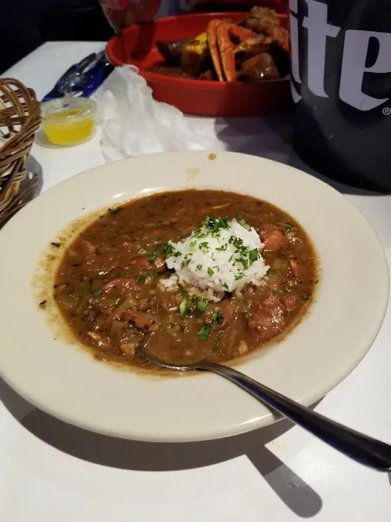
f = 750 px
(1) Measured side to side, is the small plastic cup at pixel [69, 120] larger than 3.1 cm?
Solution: yep
